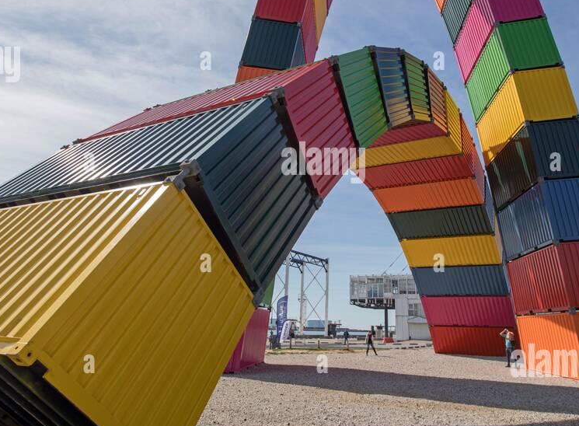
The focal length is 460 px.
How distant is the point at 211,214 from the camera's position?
8.98m

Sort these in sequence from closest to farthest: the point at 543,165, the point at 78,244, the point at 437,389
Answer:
1. the point at 78,244
2. the point at 437,389
3. the point at 543,165

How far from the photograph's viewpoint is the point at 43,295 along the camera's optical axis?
21.2 ft

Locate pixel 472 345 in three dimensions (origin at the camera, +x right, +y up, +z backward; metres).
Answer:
(12.18, -8.78, -29.70)

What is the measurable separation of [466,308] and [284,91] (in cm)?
2357

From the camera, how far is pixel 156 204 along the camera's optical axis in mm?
7662

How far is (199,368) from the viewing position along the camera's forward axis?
7.73 m

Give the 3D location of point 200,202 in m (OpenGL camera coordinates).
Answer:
(-1.70, 0.21, -8.94)

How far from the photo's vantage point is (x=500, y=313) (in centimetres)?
2850

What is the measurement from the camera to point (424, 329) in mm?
65561

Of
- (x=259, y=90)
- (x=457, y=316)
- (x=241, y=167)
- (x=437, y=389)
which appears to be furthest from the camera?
(x=457, y=316)

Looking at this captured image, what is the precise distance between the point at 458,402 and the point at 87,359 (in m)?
11.5

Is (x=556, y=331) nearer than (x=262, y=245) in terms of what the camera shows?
No

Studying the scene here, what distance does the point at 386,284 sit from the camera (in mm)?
76939

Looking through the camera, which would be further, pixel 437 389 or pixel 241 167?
pixel 437 389

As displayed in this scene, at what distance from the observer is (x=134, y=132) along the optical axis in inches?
498

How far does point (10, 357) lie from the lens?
17.8 ft

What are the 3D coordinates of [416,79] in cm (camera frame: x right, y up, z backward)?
(579, 604, -2003)

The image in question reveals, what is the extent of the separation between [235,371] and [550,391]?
12732mm

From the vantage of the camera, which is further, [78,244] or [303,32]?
[303,32]

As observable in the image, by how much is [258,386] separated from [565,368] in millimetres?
12866

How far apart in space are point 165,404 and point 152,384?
0.42 metres

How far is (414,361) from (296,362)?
713 cm
